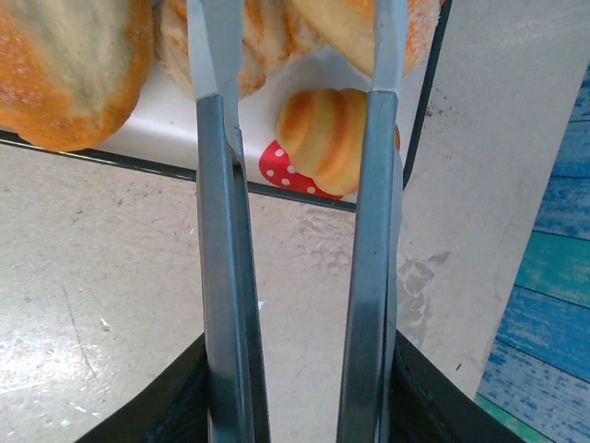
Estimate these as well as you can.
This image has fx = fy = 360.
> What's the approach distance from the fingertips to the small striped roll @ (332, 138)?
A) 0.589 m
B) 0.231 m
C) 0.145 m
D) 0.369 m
C)
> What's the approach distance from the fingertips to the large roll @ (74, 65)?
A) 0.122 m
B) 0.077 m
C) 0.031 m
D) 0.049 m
B)
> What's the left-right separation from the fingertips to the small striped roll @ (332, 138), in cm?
right 1.9 cm
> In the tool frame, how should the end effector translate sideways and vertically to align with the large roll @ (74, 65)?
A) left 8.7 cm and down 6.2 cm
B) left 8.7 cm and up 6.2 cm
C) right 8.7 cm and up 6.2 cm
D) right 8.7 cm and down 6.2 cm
B)
